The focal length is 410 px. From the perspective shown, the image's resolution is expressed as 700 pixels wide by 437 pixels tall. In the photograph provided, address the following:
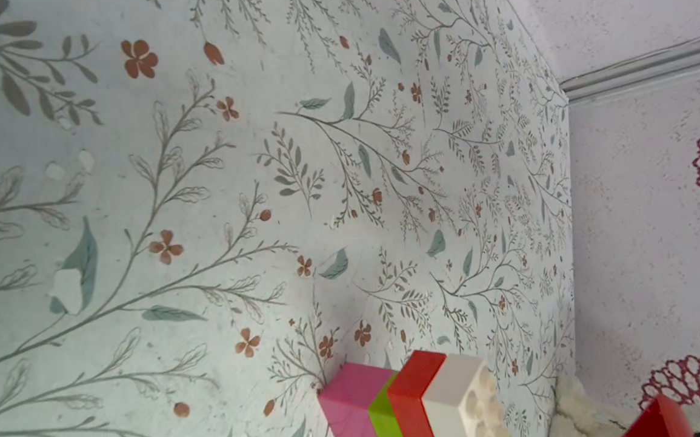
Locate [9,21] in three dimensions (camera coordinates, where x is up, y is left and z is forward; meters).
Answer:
(0.065, 0.120, 0.147)

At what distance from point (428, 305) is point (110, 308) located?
239 mm

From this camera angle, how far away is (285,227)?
0.740 feet

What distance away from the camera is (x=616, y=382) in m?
0.66

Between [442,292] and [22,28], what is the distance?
31.2 cm

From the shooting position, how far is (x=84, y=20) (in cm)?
16.4

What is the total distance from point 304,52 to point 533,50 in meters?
0.49

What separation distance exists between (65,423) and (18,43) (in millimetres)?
129

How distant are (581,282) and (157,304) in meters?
0.75

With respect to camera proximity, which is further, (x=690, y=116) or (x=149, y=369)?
(x=690, y=116)

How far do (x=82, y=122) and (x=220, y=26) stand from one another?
85 mm

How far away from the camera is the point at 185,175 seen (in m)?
0.19

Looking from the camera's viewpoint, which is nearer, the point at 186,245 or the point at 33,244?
the point at 33,244

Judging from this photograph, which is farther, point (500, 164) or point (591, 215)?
point (591, 215)

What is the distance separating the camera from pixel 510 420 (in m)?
0.44

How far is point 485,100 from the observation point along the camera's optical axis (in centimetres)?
46.8

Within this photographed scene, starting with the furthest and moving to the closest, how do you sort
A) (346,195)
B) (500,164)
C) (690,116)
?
1. (690,116)
2. (500,164)
3. (346,195)

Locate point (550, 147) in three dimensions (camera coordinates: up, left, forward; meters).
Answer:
(0.103, -0.313, 0.640)

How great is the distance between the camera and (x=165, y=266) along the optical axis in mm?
177

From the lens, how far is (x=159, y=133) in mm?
181

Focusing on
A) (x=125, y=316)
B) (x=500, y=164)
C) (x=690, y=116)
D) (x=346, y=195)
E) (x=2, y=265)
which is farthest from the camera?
(x=690, y=116)

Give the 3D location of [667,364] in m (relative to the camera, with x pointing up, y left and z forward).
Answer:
(-0.215, -0.497, 0.622)

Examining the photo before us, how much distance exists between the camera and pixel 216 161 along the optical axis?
20.0 centimetres
